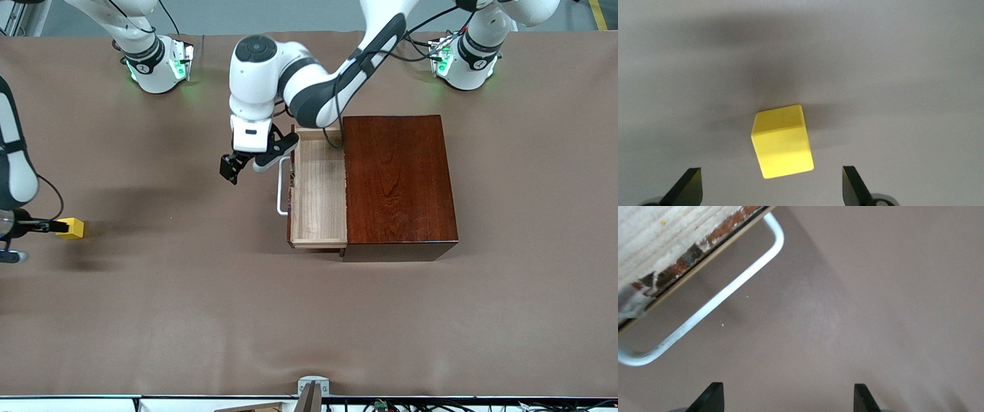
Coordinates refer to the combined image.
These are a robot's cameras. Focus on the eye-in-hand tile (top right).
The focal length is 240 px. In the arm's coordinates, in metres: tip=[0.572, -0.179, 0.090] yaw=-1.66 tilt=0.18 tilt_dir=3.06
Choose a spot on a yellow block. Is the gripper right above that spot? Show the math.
Yellow block: at (781, 141)
Going straight down, the gripper lands at: (775, 133)
Offset right in the image ≈ 0.006 m
Offset up in the image ≈ -0.009 m
Image right, in the arm's axes = (cos(yaw), sin(yaw)) = (cos(-1.66), sin(-1.66)) = (-0.089, -0.996)
Image up, in the arm's axes = (-sin(yaw), cos(yaw)) = (0.996, -0.089)
Move = offset right × image right + offset up × image up = 0.006 × (-0.089, -0.996) + (-0.009) × (0.996, -0.089) = (-0.009, -0.005) m
Goal = tip + move = (0.572, -0.179) + (-0.009, -0.005) = (0.563, -0.184) m
Distance to move = √((-0.009)² + (-0.005)²) = 0.010 m
Lined up (within 0.02 m)? 0.010 < 0.02, so yes
